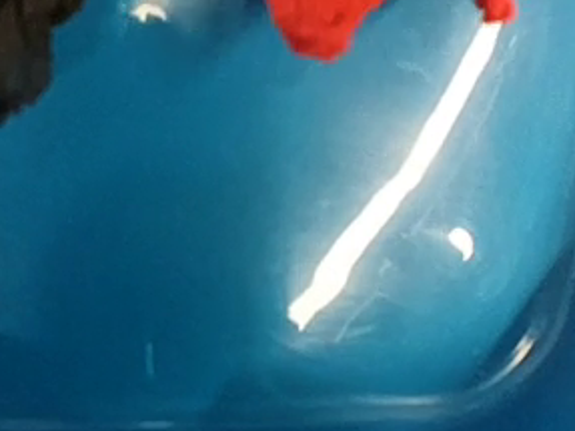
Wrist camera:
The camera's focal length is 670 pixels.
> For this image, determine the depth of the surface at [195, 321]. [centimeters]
8.6 cm.
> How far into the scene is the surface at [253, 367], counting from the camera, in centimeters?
8.8 cm.
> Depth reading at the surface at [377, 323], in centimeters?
9.2 cm.
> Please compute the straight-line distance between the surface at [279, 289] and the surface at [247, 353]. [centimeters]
1.0 cm.
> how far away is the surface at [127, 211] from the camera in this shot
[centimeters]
8.3 cm.
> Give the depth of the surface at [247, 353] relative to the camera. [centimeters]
8.8 cm.
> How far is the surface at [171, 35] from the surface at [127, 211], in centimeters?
2.3 cm.
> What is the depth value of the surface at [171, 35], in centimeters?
8.1 cm.
